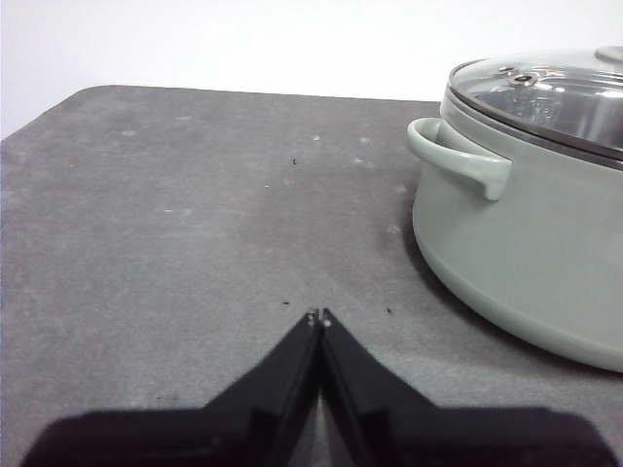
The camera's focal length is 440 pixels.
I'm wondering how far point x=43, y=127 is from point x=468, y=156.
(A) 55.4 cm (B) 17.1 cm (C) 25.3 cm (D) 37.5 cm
A
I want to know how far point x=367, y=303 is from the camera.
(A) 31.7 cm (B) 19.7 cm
A
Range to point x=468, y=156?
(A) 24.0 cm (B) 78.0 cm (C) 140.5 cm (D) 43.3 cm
A
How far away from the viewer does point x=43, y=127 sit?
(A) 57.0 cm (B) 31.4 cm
A
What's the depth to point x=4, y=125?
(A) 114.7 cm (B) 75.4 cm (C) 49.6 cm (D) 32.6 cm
B
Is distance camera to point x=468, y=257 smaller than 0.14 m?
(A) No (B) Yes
A
